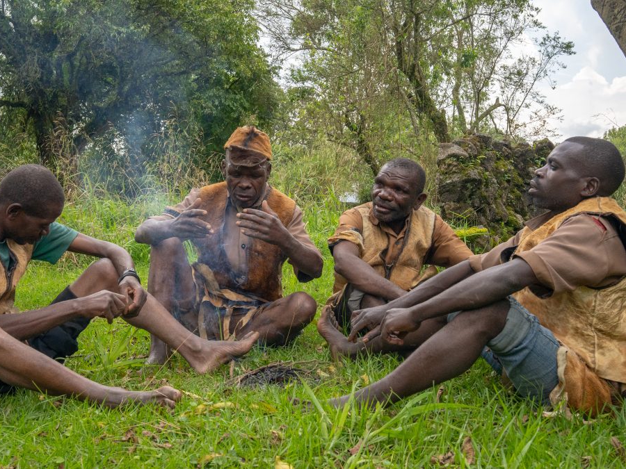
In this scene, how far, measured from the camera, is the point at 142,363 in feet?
13.4

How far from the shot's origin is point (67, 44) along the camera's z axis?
18927mm

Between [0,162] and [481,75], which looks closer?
[0,162]

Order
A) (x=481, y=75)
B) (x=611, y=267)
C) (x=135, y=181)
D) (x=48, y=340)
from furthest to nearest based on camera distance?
(x=481, y=75) → (x=135, y=181) → (x=48, y=340) → (x=611, y=267)

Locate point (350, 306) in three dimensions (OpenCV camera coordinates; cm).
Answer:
(26, 51, 442)

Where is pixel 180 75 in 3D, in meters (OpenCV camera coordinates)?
(-4.60, -5.52, 21.37)

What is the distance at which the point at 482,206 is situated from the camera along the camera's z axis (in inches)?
272

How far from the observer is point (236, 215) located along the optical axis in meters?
4.38

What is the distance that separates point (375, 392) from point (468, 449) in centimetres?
49

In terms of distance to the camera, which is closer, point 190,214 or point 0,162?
point 190,214

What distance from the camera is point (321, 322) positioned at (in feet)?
14.7

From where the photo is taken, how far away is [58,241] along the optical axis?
13.2 ft

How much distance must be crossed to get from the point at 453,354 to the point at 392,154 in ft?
33.4

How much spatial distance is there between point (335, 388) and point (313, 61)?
10.8 m

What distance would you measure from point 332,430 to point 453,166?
15.7ft

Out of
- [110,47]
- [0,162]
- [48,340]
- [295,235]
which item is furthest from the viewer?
[110,47]

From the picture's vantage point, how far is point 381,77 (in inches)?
498

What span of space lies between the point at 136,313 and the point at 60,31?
17958mm

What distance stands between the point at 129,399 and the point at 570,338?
2.18 metres

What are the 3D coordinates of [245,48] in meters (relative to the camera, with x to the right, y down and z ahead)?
(-2.42, -6.70, 22.26)

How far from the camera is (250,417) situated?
3.01 meters

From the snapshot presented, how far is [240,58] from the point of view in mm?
22283
